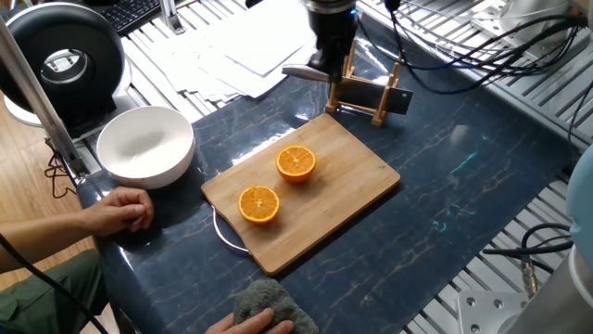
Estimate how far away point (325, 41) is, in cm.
66.4
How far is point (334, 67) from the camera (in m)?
0.73
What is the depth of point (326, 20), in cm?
63.3
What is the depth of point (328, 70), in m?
0.71
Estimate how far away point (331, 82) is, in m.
0.76
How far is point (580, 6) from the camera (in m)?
0.37
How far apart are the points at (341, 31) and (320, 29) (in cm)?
3.2
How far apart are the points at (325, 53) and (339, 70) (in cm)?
6.8
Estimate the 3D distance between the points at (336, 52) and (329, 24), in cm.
6.6
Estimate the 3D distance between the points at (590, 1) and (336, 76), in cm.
43.8
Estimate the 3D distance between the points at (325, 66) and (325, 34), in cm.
5.5
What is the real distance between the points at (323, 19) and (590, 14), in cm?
35.0
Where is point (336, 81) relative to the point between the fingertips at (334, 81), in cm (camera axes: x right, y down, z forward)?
0.2, 0.3, -1.3
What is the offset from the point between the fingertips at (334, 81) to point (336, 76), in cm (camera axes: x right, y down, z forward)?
0.1, -0.4, -2.2
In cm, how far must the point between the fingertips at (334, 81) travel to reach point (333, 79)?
2.3
